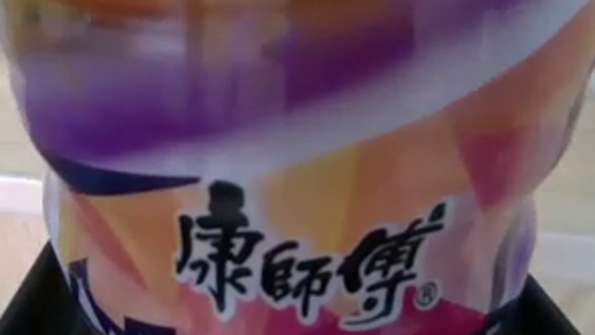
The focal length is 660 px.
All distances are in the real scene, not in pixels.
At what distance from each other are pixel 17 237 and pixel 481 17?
0.270m

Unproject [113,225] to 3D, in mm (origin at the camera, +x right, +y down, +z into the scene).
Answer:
(-20, 6, 69)

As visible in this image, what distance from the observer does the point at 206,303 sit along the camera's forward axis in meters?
0.069

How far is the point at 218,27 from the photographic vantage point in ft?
0.185

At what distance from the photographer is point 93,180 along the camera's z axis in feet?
0.222

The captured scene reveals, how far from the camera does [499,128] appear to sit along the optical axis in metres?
0.067

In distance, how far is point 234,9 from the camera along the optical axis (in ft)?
0.183

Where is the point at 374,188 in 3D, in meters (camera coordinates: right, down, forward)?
(0.007, 0.002, 0.065)

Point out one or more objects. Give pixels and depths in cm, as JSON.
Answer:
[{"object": "purple-and-orange label", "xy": [281, 91], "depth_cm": 5.9}]

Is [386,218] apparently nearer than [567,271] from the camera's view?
Yes

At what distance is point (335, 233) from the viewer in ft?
0.216

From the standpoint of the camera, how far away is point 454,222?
0.231 feet

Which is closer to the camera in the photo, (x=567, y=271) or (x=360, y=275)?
(x=360, y=275)

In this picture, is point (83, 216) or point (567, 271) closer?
point (83, 216)

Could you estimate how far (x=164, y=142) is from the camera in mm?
62
